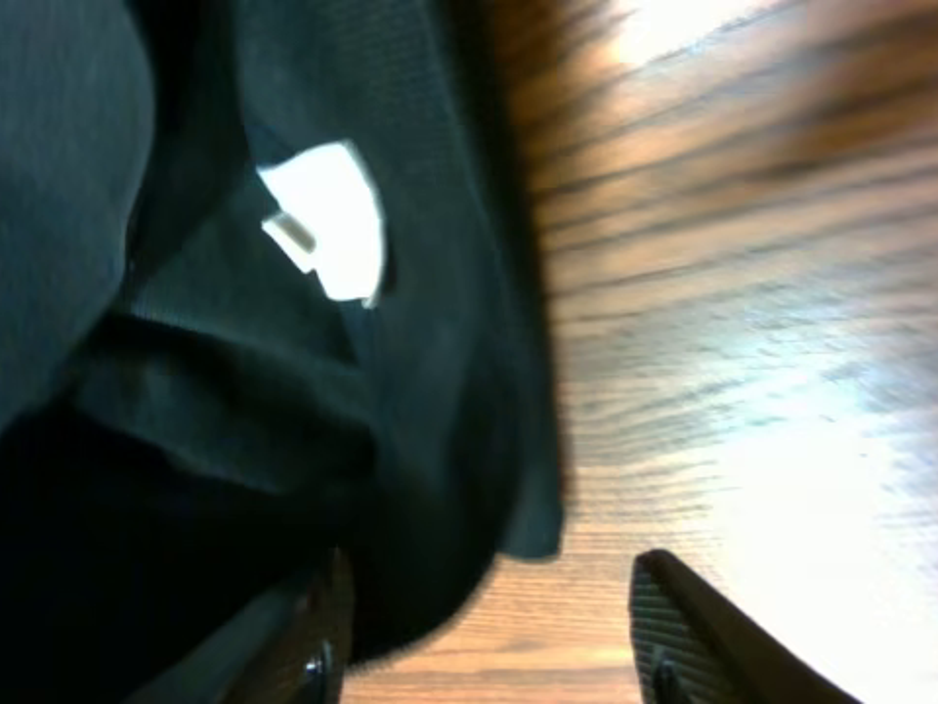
gap fingertips the black garment at column 163, row 423: 0.138 metres
